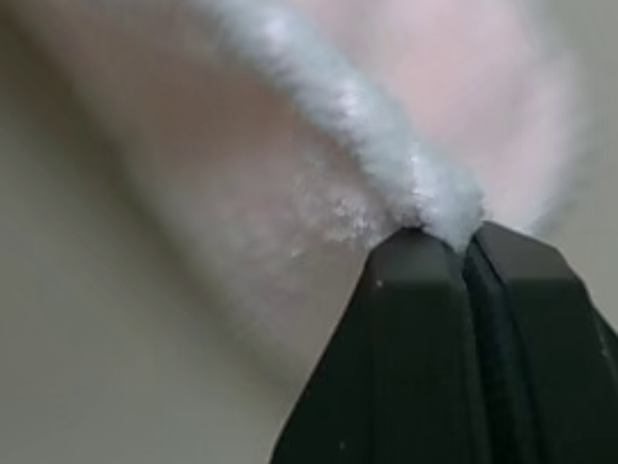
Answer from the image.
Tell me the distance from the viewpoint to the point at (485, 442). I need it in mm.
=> 66
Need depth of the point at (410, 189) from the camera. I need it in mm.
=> 94
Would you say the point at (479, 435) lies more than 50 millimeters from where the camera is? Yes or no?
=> Yes
